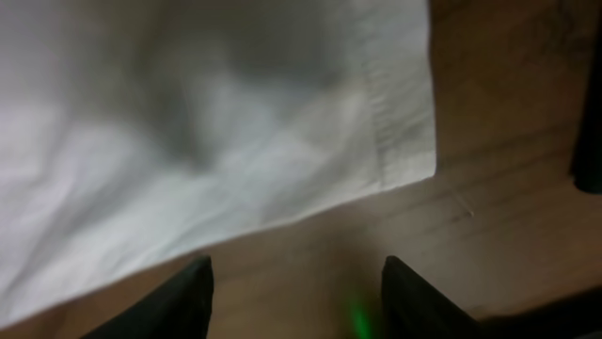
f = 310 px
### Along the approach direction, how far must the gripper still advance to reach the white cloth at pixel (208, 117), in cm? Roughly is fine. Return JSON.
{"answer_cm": 3}

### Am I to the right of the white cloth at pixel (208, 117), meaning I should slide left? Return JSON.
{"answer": true}

